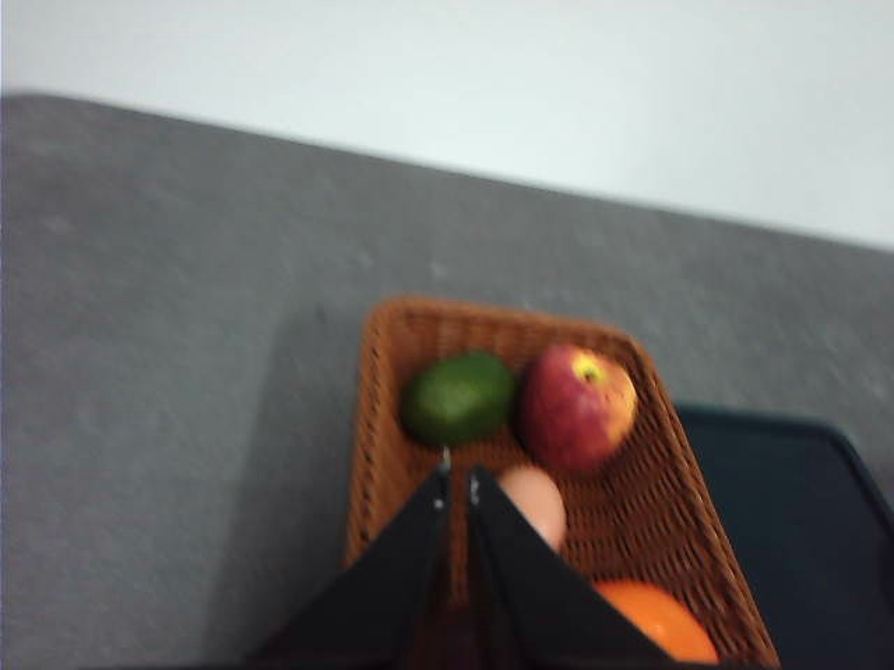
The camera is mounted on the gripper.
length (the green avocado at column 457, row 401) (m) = 0.074
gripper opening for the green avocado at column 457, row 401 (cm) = 5.1
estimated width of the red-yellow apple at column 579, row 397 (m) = 0.069
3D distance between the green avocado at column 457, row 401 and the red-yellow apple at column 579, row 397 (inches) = 2.8
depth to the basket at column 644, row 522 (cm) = 37.5
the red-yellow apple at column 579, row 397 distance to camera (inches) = 14.7
